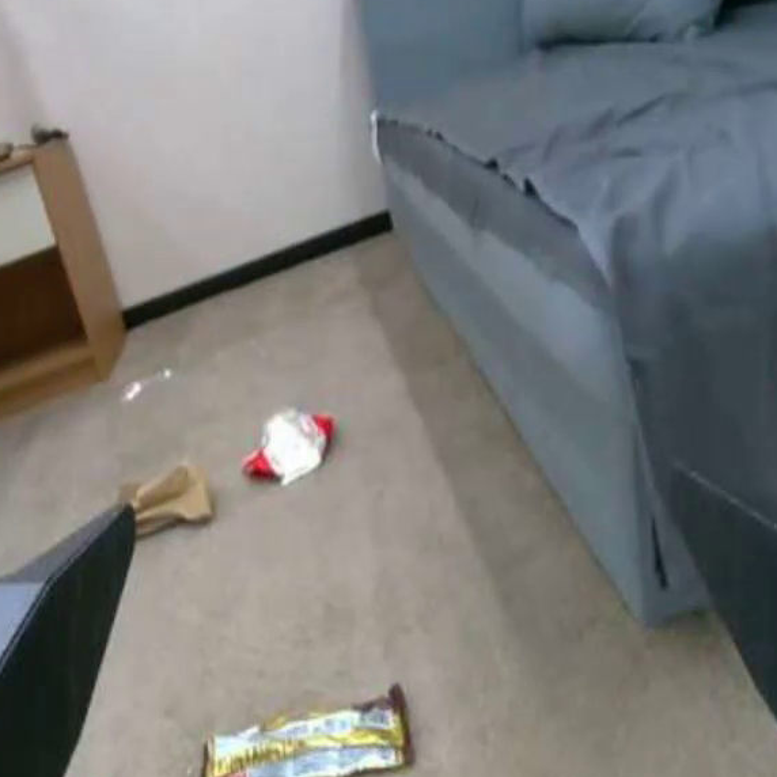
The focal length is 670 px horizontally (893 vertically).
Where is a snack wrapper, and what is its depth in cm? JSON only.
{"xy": [309, 749], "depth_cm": 62.8}
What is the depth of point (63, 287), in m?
1.882
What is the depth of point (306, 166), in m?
1.914
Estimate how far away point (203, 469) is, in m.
1.170
